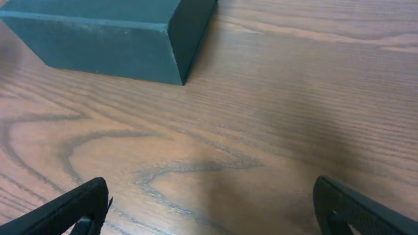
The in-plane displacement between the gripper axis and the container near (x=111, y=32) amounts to 9.4 cm left and 6.0 cm up.
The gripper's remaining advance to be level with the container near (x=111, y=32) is 14.7 cm.
